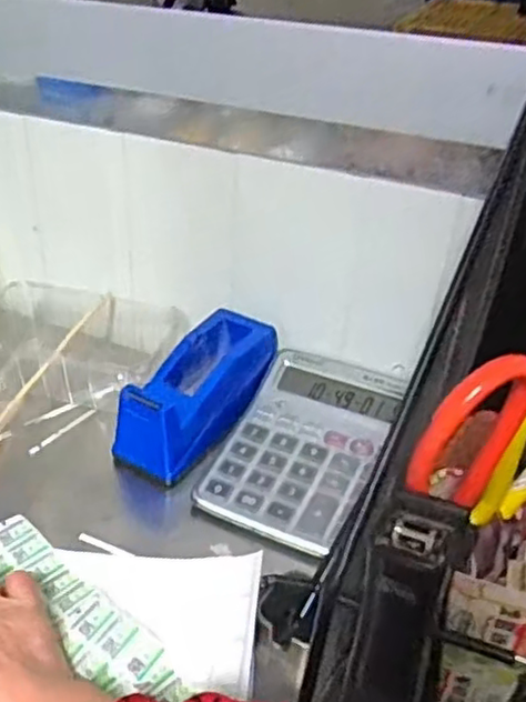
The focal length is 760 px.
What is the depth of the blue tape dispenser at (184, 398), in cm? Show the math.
Edges: (121, 465), (264, 322)
Physical size: about 16.1 cm
Size in pixels = sqrt((264 - 121)^2 + (465 - 322)^2) = 202 px
Depth = focal length * physical size / size in pixels = 760 * 16.1 / 202 = 60.6 cm
